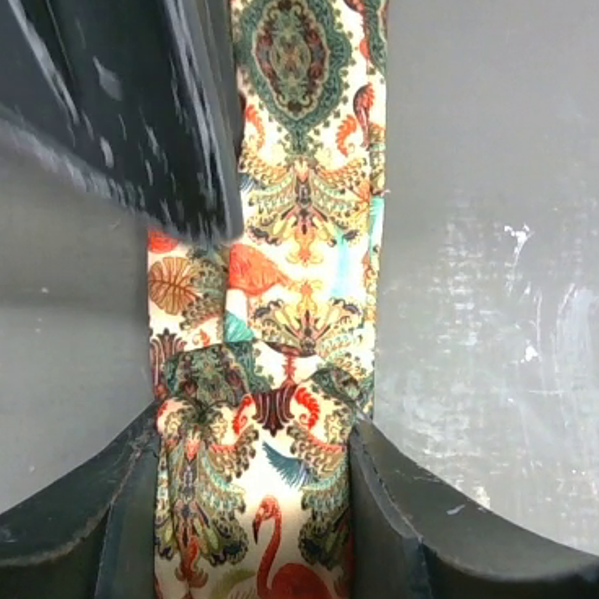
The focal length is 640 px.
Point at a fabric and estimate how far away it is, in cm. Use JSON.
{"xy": [262, 323], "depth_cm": 14.6}
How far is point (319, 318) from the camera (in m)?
0.147
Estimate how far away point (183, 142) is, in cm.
10.5
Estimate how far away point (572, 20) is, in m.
0.162
